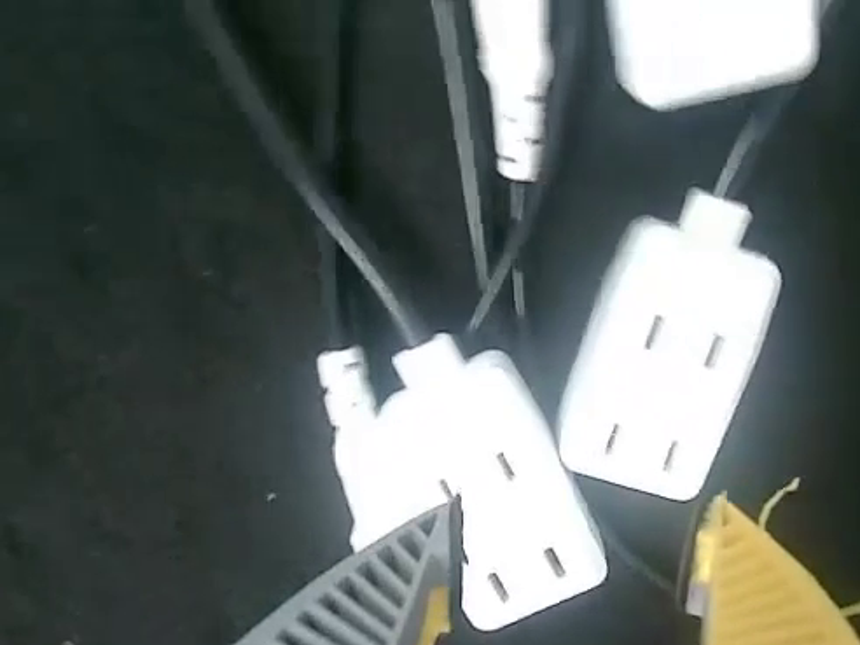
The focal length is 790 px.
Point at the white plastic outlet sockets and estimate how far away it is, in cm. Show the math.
Pixel: (668, 374)
Endpoints: (621, 487), (721, 200)
Span in pixels = sqrt((721 - 621)^2 + (487 - 200)^2) = 304 px
Physical span: about 5.5 cm
Distance from the camera = focal length * physical span / span in pixels = 790 * 5.5 / 304 = 14.3 cm
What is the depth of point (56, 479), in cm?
17.4
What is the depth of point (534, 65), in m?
0.131
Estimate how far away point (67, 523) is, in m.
0.179
